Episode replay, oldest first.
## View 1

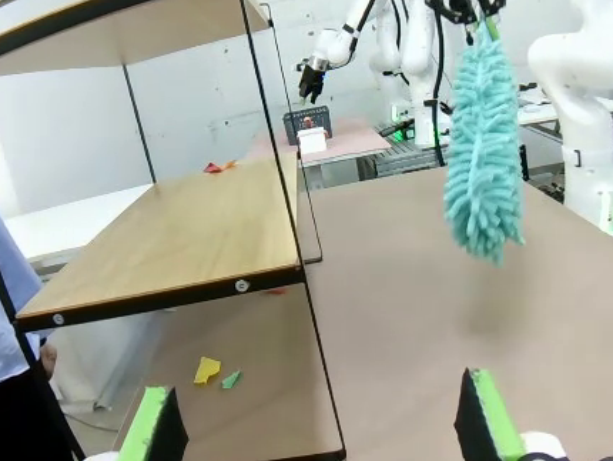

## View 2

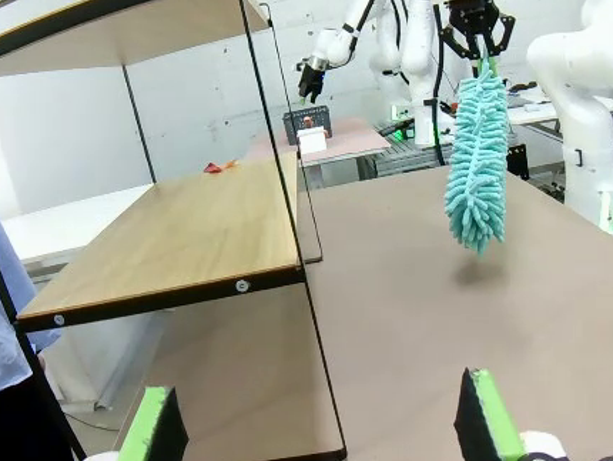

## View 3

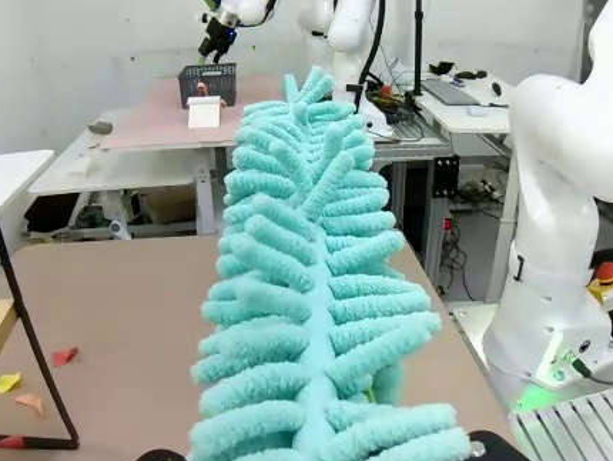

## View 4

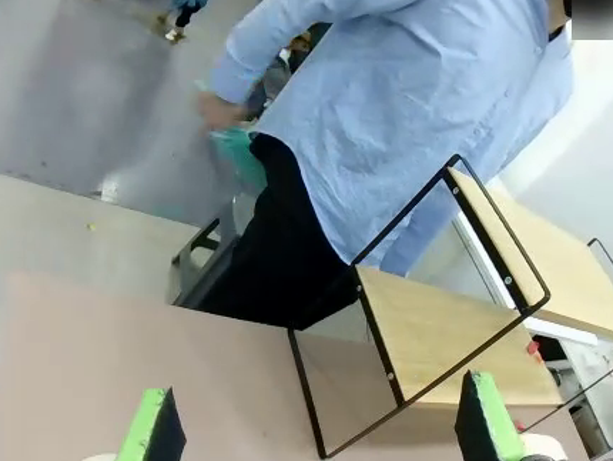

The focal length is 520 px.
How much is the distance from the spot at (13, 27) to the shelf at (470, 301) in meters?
2.697m
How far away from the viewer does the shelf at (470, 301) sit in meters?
0.794m
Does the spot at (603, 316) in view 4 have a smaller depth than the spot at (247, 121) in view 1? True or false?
true
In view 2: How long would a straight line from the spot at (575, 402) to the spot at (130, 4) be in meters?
0.412m
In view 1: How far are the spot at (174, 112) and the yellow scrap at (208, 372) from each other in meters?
3.177m
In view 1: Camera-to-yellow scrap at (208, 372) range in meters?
0.505m
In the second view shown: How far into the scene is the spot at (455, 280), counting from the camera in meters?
0.595m
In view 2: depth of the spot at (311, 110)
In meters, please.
2.173m
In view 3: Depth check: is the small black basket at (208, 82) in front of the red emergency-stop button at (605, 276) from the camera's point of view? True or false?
false
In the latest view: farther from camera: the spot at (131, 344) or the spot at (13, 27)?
the spot at (13, 27)
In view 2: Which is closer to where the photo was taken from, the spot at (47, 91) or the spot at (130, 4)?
the spot at (130, 4)
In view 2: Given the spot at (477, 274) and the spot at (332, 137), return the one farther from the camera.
the spot at (332, 137)
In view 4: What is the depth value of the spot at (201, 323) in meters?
0.664m
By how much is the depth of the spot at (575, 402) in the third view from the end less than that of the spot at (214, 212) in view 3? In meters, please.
1.416m
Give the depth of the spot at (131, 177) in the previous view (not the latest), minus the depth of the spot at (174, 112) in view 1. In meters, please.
-1.768m
